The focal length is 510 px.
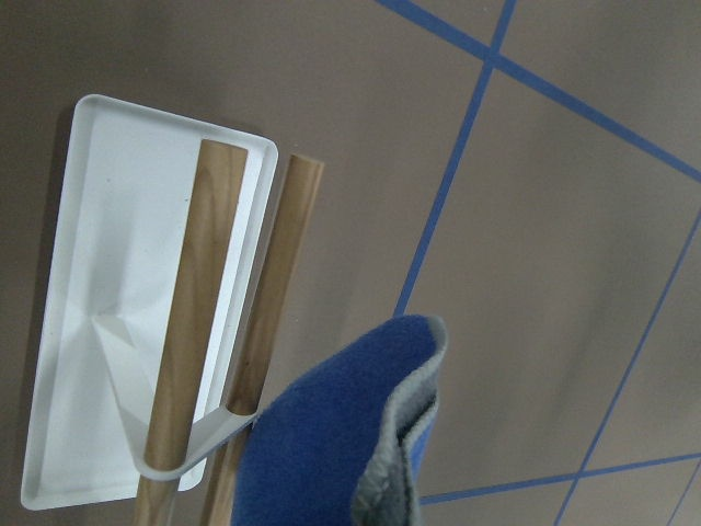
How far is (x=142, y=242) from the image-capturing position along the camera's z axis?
28.4cm

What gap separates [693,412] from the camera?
2.605 ft

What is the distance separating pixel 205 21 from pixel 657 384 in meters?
0.711

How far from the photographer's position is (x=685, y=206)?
1.866ft

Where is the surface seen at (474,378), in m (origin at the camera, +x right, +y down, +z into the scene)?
(0.117, 0.106, 0.481)

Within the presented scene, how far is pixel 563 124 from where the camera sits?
1.395 ft

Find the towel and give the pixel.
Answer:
[340, 449]

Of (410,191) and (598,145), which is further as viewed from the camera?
(598,145)

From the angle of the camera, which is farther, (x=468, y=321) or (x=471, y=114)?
(x=468, y=321)

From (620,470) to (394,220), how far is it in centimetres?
59.8

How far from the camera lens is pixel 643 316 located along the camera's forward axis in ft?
1.987

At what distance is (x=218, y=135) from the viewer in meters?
0.286

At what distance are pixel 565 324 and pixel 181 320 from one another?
1.485ft

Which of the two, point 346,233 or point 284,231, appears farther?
point 346,233

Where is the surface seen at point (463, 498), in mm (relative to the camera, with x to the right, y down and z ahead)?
(120, 247, 541)

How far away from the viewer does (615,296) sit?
558 millimetres

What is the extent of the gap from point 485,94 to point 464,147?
0.040 meters

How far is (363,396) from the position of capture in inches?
6.05

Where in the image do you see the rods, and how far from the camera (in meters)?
(197,328), 0.176 meters
